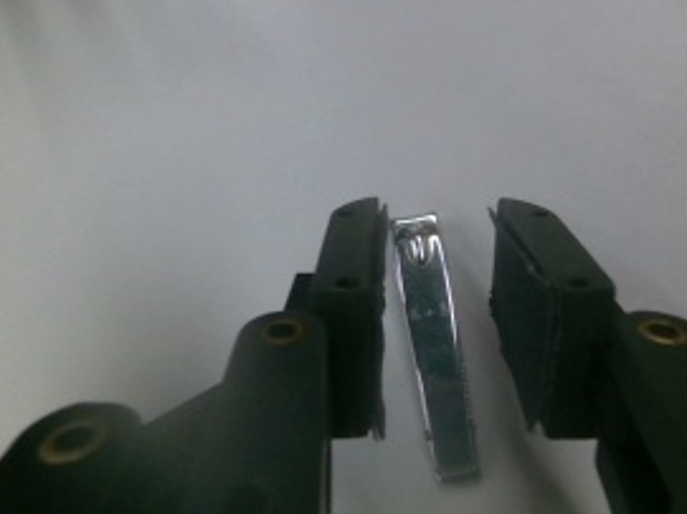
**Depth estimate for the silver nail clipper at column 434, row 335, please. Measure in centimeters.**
10.0 centimeters.

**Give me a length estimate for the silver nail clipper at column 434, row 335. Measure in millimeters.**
54 millimeters.

